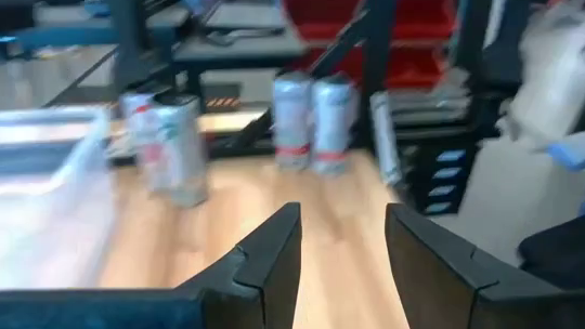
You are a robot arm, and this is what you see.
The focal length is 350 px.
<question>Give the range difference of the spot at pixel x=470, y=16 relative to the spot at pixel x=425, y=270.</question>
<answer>2.52 m</answer>
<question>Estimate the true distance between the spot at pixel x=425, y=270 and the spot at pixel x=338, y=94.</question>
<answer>0.43 m</answer>
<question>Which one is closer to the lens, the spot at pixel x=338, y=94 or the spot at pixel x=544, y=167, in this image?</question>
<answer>the spot at pixel x=338, y=94</answer>
